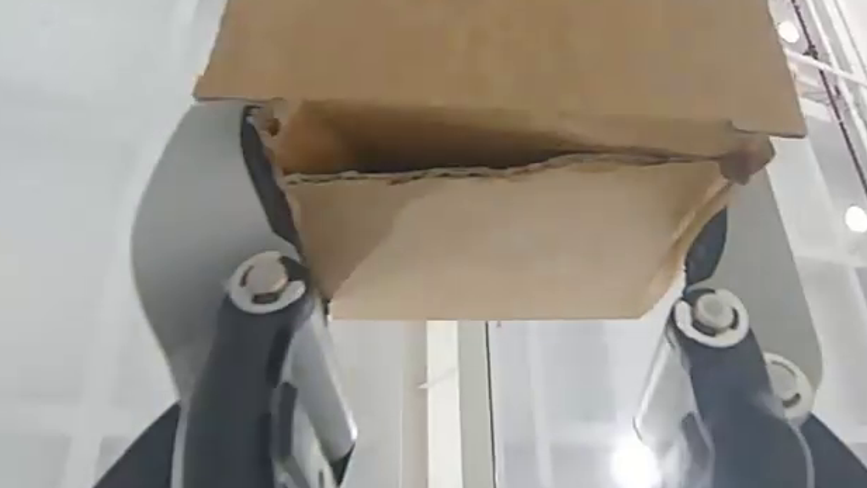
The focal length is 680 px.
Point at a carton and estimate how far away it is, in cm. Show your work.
Pixel: (496, 24)
Opposite edges: (217, 41), (790, 77)
Size in the image = √((790 - 217)² + (77 - 41)²) = 574 px
Physical size ≈ 7.9 cm
Distance = focal length · physical size / size in the image = 680 · 7.9 / 574 = 9.4 cm
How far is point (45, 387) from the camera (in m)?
5.300
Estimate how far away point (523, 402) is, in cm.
548.3
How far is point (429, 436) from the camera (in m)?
5.509
